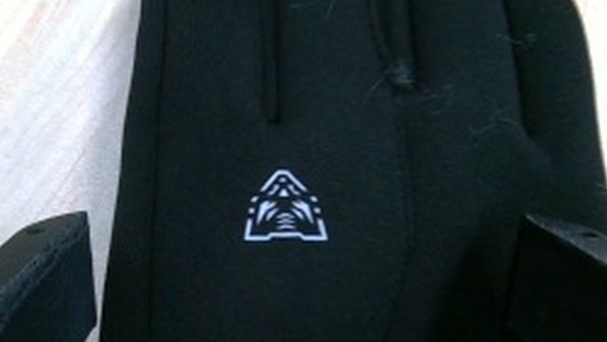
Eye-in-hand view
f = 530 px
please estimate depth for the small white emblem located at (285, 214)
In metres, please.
About 0.103 m from the camera.
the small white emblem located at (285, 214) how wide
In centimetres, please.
Just about 1.3 cm.
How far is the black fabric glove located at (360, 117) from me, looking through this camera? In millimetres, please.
I'd estimate 115 mm.
